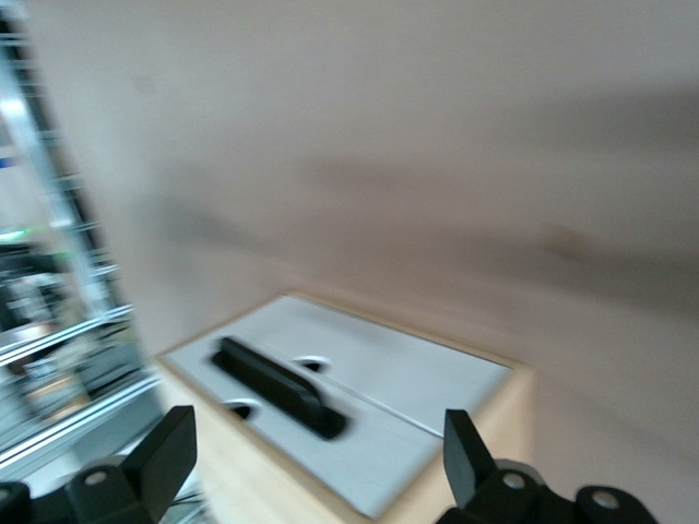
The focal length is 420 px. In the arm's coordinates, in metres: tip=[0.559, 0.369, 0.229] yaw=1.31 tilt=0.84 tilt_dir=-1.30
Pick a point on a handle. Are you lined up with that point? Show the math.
Handle: at (285, 388)
Going straight down, the gripper lands at: (550, 233)
Offset right in the picture ≈ -0.130 m
Offset up in the picture ≈ -0.126 m
Picture right, in the arm's axes = (cos(yaw), sin(yaw)) = (cos(1.31), sin(1.31)) = (0.258, 0.966)
Picture up, in the arm's axes = (-sin(yaw), cos(yaw)) = (-0.966, 0.258)
Move = offset right × picture right + offset up × picture up = -0.130 × (0.258, 0.966) + (-0.126) × (-0.966, 0.258) = (0.088, -0.158) m
Target = tip + move = (0.559, 0.369) + (0.088, -0.158) = (0.647, 0.211) m
Length of the move = √(0.088² + (-0.158)²) = 0.181 m
Lined up (within 0.02 m)? 0.181 ≥ 0.02, so no
